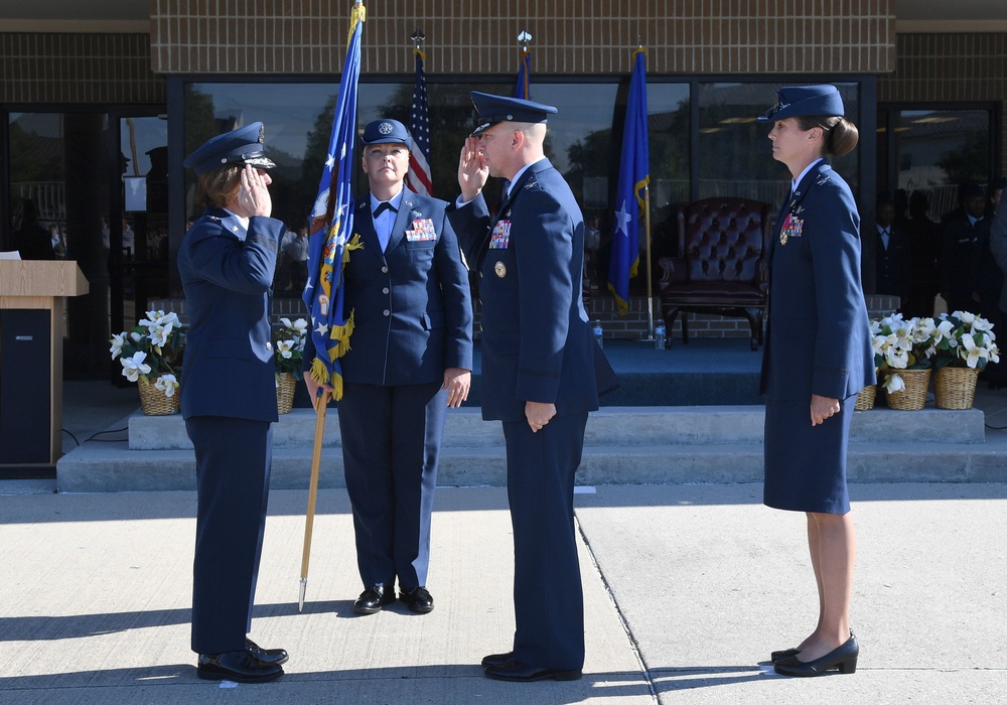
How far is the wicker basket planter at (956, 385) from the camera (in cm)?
693.4
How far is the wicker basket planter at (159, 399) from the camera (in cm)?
676.6
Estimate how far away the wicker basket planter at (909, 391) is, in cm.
690.2
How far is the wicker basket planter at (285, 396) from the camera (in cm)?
687.7
